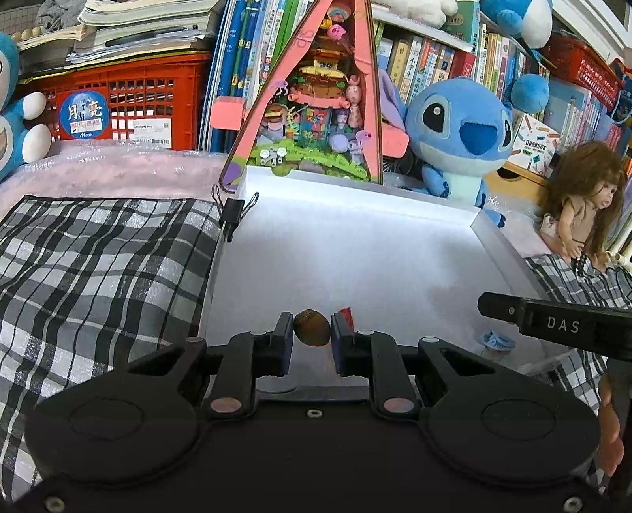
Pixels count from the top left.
A string stretched from the small brown ball @ (312,332) to the pink triangular toy house @ (316,98) would measure 23 centimeters.
The camera is separated from the pink triangular toy house @ (316,98) by 27 centimeters.
The blue clip @ (496,341) lies at a distance from the red crate @ (119,106) of about 51 centimeters.
Seen from the camera, the white tray @ (356,252) lies at a depth of 26 centimeters.
Measured point to point, pixel (538,355) and the black binder clip @ (231,215) are 30 centimeters apart.
Relative to the camera, the Stitch plush @ (462,130) sits at a depth of 28 centimeters.
The blue clip @ (496,341) appears at a camera distance of 20 centimeters.
From the look of it, the small brown ball @ (312,332) is 15 centimeters from the camera.
